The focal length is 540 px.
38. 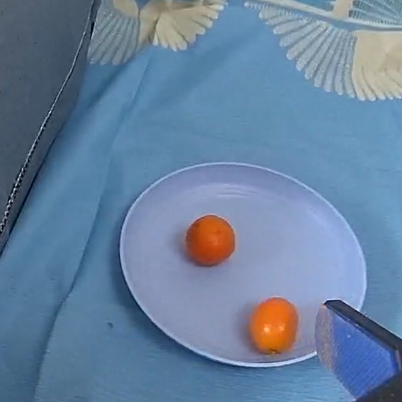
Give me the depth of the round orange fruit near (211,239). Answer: Roughly 40.3 cm.
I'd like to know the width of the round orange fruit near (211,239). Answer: It's about 3.9 cm across.
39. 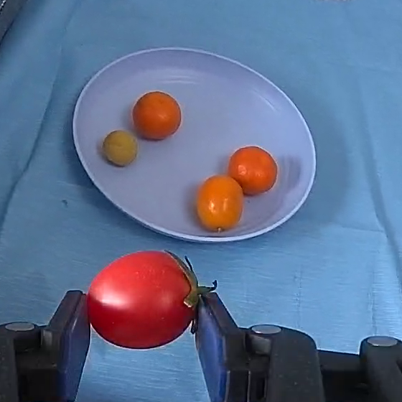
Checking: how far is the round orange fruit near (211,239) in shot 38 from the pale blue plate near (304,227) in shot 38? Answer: approx 9.4 cm
